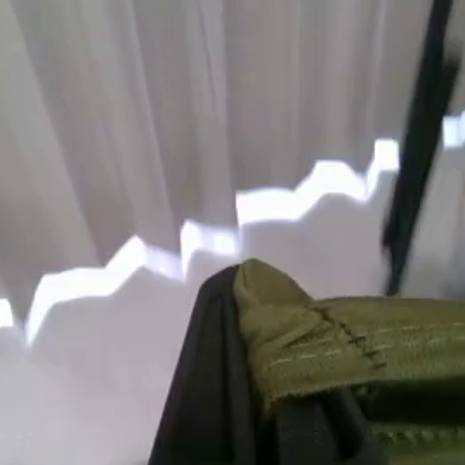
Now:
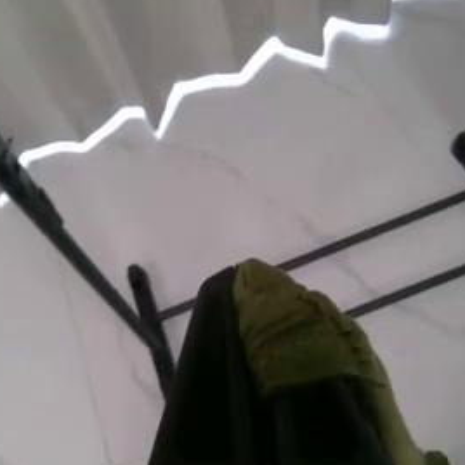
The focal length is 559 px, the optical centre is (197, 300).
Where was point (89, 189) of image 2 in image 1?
out of view
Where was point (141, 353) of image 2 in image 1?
out of view
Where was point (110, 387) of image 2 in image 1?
out of view
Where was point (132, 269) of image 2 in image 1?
out of view
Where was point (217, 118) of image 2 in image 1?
[85, 314]
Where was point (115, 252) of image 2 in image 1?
out of view
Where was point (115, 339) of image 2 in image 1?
out of view
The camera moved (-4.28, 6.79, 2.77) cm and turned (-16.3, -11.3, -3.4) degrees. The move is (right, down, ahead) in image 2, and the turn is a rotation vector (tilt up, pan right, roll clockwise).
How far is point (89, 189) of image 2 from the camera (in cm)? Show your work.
Match in image 1: out of view, so can't triangulate
Estimated depth: about 132.0 cm
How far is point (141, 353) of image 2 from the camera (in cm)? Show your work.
Match in image 1: out of view, so can't triangulate
Estimated depth: about 110.5 cm
